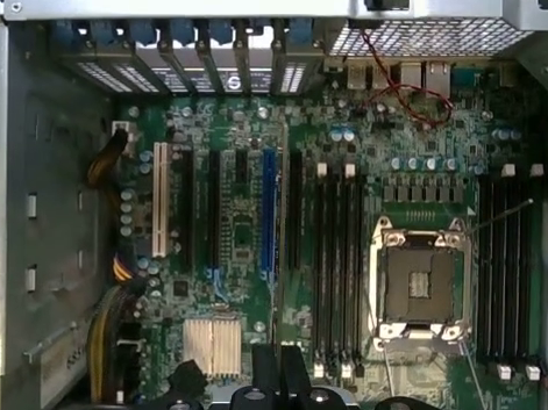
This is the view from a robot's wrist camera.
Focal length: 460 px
Range to the spot at pixel x=458, y=177? Answer: 358 mm.
What's the range from the camera to the spot at pixel x=104, y=211? Answer: 333 mm.
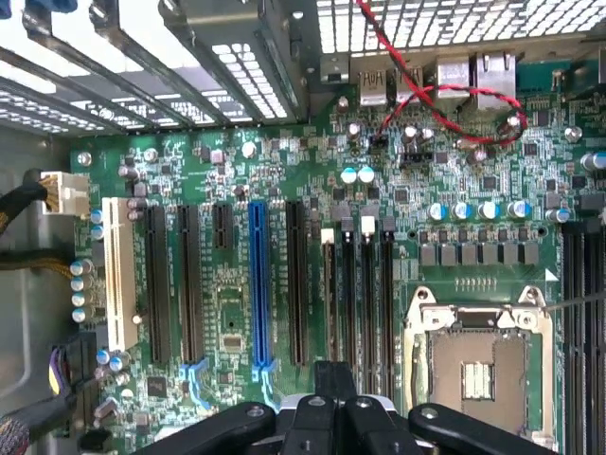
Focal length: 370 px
Range to the spot at pixel x=347, y=244? Answer: 200 mm.
What's the range from the camera to the spot at pixel x=374, y=214? Answer: 196 mm.
